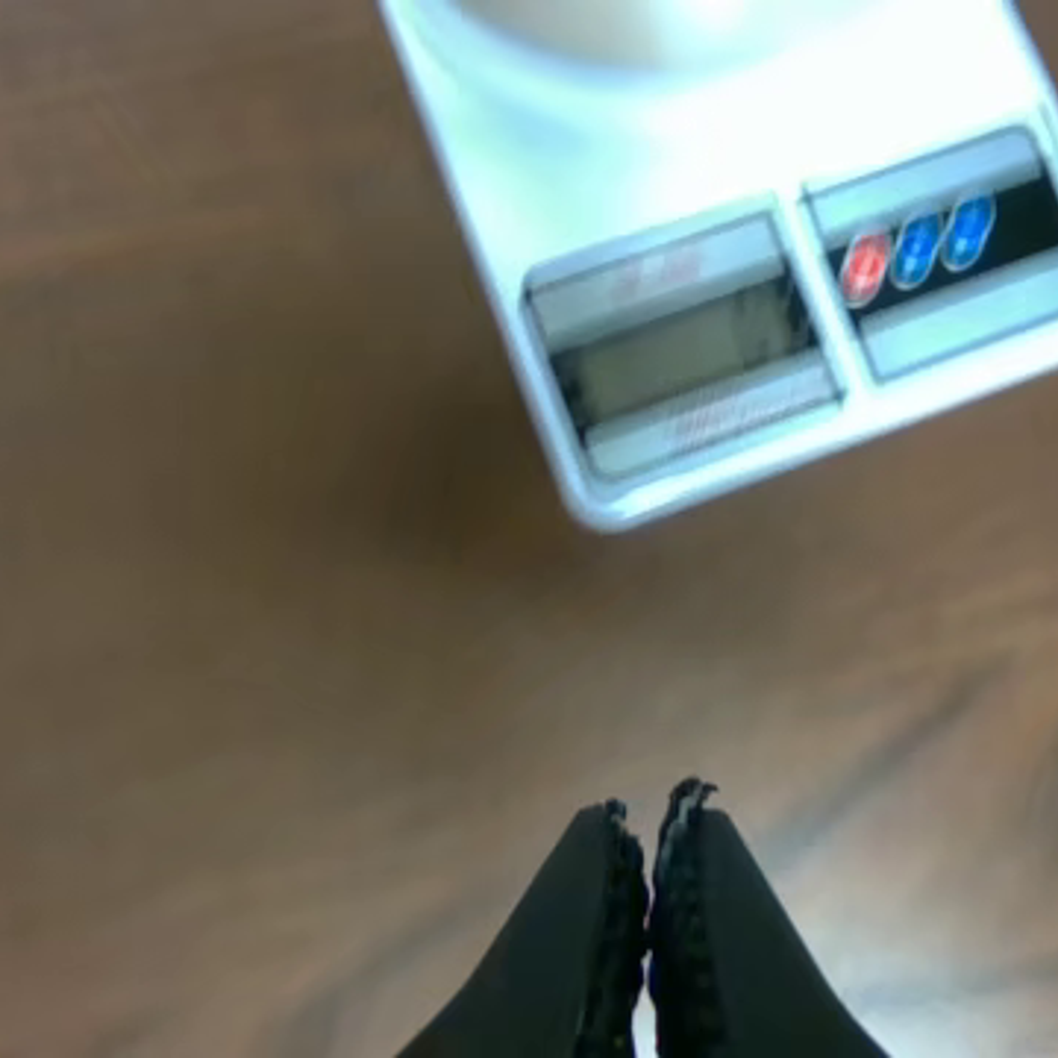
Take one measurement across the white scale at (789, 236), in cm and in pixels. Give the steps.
Actual size ≈ 15.5 cm
Edges: (482, 273), (1042, 67)
Size in the image = √((1042 − 482)² + (273 − 67)²) = 597 px
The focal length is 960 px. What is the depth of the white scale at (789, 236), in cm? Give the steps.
Distance = focal length × actual size ÷ size in the image = 960 × 15.5 ÷ 597 = 24.9 cm
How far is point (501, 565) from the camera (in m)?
0.240
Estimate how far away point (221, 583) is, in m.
0.237
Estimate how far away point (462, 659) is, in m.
0.236
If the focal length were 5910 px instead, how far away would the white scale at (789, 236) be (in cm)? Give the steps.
Distance = focal length × actual size ÷ size in the image = 5910 × 15.5 ÷ 597 = 153.4 cm
